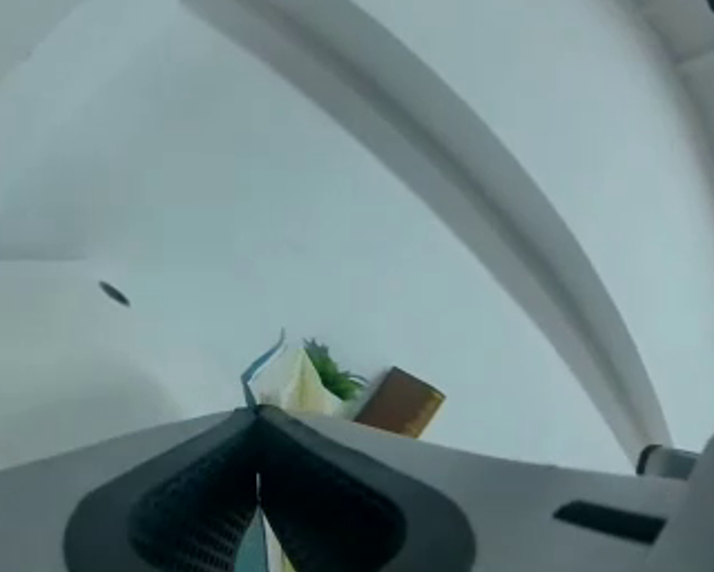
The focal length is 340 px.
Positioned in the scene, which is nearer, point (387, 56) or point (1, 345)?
point (1, 345)

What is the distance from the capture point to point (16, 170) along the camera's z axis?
0.405 meters

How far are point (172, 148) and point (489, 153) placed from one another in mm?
709

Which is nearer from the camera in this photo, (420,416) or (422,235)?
(420,416)

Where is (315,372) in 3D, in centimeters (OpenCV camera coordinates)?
(-7.5, 16.7, 65.6)

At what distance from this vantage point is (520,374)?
1014mm

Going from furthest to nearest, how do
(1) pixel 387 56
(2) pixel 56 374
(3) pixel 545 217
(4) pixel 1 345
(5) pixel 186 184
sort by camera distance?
(3) pixel 545 217 > (1) pixel 387 56 > (5) pixel 186 184 > (2) pixel 56 374 > (4) pixel 1 345

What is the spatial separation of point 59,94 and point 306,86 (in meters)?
0.531

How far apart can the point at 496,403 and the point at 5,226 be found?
1289 mm

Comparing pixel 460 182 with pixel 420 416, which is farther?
pixel 460 182

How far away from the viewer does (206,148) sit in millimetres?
599

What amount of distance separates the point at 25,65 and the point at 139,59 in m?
0.277

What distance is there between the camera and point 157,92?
542 mm

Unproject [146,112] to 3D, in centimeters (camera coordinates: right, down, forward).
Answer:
(-41.1, -35.5, 53.6)

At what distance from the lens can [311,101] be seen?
2.269ft

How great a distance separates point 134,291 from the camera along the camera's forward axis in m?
0.558

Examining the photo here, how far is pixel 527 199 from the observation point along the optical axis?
0.841 m

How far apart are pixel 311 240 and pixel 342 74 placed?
407 mm

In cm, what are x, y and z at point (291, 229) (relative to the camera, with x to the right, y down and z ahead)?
(-13.3, -11.8, 69.0)

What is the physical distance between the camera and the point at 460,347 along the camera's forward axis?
902 mm

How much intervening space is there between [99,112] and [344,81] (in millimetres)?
564

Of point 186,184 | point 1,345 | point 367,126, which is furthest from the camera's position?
point 367,126

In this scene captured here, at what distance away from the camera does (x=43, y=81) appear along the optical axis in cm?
34.1
